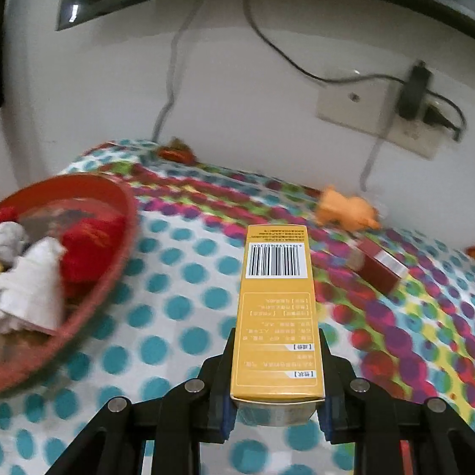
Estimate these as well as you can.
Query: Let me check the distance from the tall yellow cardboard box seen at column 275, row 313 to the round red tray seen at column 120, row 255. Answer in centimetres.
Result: It comes to 15.4 cm.
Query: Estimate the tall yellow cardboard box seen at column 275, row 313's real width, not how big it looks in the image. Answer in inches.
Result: Something like 1.1 in.
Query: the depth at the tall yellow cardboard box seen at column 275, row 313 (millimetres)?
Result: About 91 mm.
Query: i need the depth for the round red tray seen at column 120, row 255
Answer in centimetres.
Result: It's about 18.1 cm away.
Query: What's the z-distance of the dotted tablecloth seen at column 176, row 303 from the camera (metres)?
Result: 0.206 m, roughly.
